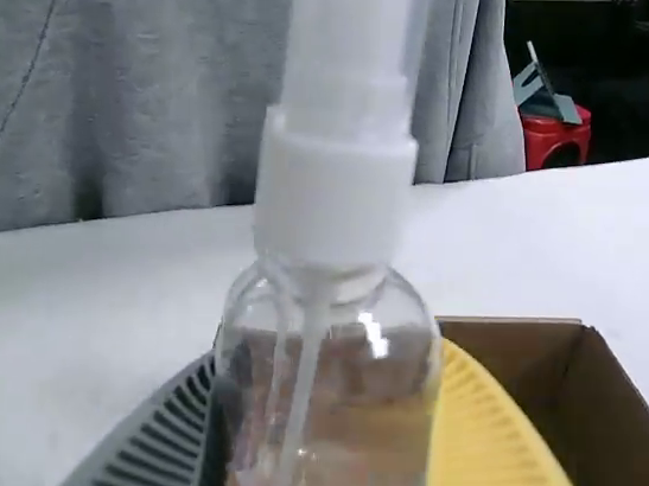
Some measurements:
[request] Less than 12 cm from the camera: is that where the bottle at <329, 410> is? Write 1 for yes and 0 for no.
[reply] 1
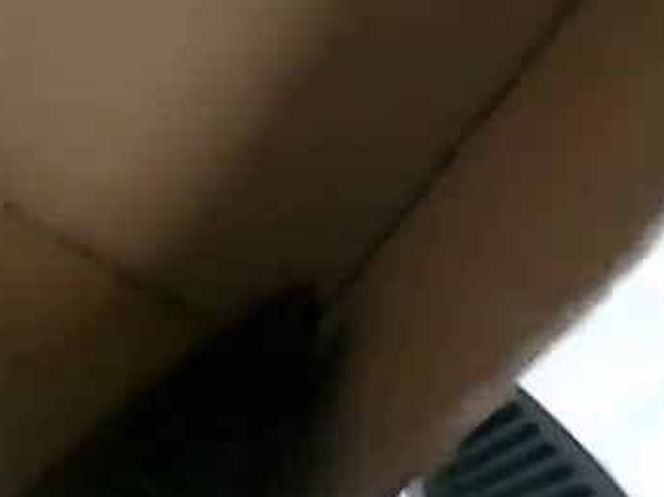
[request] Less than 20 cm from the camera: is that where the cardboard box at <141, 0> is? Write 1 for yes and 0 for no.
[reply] 1
